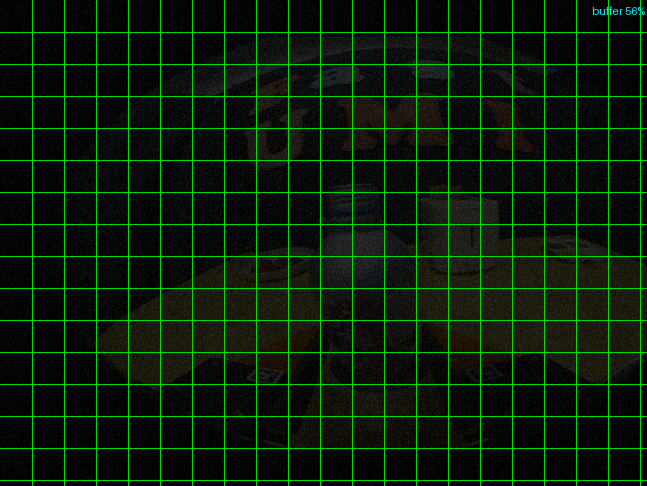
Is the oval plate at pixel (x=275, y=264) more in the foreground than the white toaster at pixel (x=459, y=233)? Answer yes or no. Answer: No.
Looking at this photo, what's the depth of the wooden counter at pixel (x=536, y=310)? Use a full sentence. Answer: Along the camera's viewing axis, the wooden counter at pixel (x=536, y=310) is 0.178 m out.
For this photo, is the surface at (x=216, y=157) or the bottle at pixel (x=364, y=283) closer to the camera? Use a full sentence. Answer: In the depth comparison of the surface at (x=216, y=157) and the bottle at pixel (x=364, y=283), the closer one is the bottle at pixel (x=364, y=283).
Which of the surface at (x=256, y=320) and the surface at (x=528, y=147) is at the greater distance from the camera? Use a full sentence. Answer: Checking the surface at (x=256, y=320) against the surface at (x=528, y=147), the farther from the camera turns out to be the surface at (x=528, y=147).
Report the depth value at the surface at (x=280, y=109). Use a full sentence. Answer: The surface at (x=280, y=109) sits 0.808 m from the camera.
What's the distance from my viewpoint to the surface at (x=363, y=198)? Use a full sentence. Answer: In camera coordinates, the surface at (x=363, y=198) has a depth of 0.112 m.
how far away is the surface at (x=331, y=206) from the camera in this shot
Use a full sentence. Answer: From the viewpoint of this photo, the surface at (x=331, y=206) is 0.119 m away.
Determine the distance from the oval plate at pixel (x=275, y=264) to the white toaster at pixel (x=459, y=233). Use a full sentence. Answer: The real-world distance between the oval plate at pixel (x=275, y=264) and the white toaster at pixel (x=459, y=233) is approximately 0.443 m.
